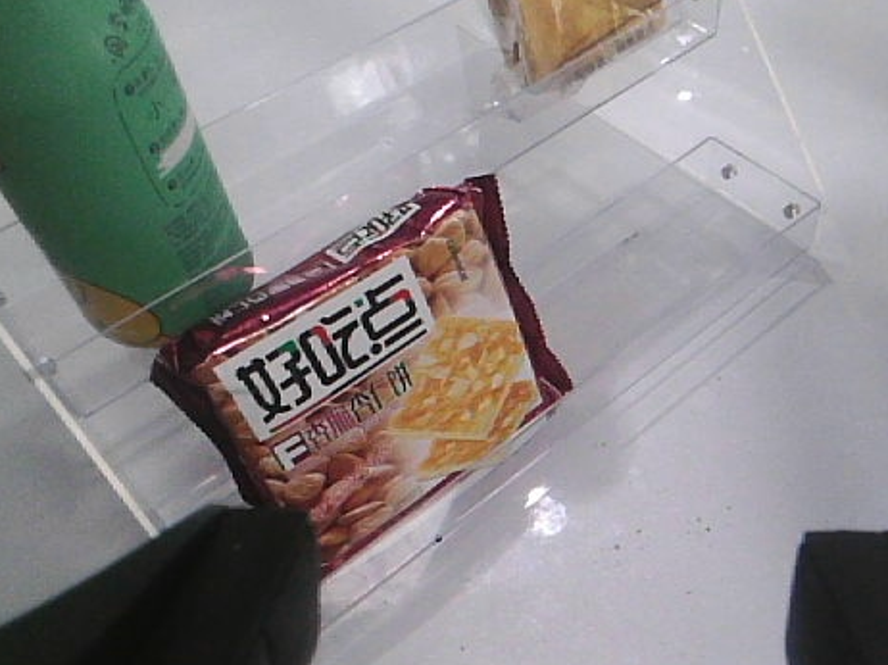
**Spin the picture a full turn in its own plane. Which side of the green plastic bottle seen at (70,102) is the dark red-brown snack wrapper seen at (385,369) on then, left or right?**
Right

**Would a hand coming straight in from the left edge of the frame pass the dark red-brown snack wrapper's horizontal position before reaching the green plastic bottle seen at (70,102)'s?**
No

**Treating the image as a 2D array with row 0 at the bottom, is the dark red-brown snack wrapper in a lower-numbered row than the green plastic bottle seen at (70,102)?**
Yes

